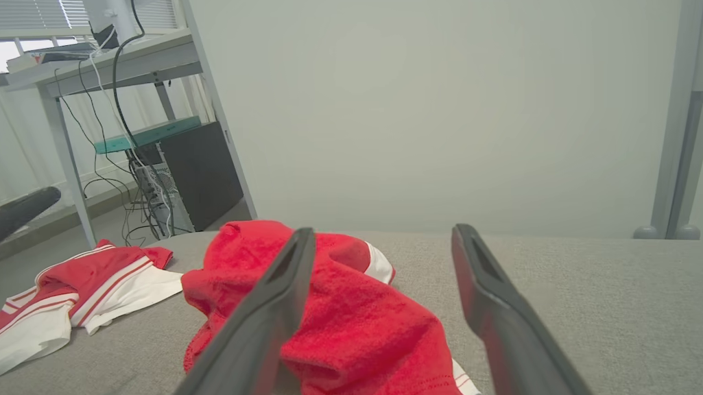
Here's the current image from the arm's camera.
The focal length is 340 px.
how far past the red garment at <344, 317> is the spot at <178, 151>, depth-wise
[cm] A rough figure will do. Don't use digits.
one hundred thirty-seven centimetres

Which one is farther, camera-wise: the spot at <242, 3> or the spot at <533, 26>?
the spot at <242, 3>

The spot at <385, 105> — depth? [cm] A rough figure will do. Don't use digits.
seventy-one centimetres

Please tell me the depth of the spot at <351, 350> as seen from the camera. [cm] A rough figure will do. Don't use digits.
twenty-two centimetres

quick check: the spot at <555, 208> or the spot at <372, 301> closer to cam?
the spot at <372, 301>

